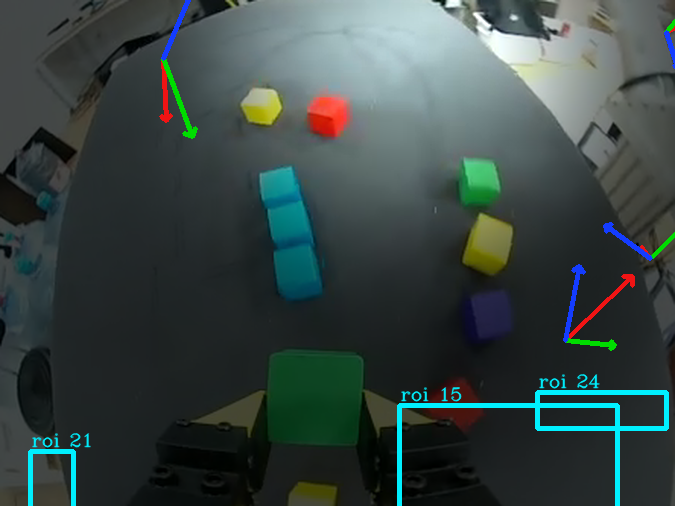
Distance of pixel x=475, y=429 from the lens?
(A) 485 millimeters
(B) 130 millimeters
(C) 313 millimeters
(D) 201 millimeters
D
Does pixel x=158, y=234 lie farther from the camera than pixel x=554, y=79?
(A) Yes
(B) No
B
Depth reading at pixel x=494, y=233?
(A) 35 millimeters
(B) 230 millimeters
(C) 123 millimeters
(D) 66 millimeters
B
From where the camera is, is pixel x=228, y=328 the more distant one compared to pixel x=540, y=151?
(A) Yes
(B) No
B
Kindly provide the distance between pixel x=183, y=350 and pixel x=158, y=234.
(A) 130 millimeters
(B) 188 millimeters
A
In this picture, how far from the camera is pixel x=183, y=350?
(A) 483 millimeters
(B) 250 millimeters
B
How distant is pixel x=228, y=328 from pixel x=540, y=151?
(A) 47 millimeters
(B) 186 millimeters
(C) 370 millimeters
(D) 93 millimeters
C
